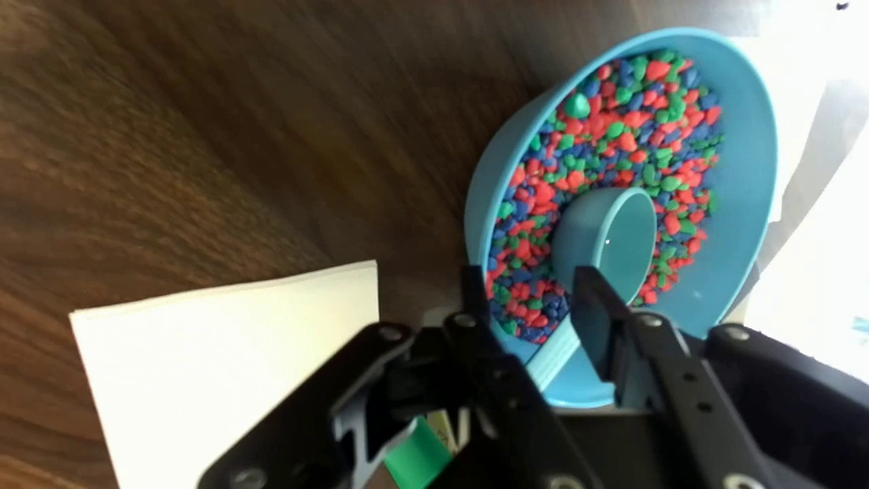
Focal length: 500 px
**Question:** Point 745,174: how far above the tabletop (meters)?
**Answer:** 0.050 meters

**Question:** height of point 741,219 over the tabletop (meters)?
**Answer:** 0.053 meters

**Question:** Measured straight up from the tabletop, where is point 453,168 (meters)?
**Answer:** 0.000 meters

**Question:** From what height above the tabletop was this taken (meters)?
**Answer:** 0.208 meters

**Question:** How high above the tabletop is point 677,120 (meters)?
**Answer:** 0.032 meters

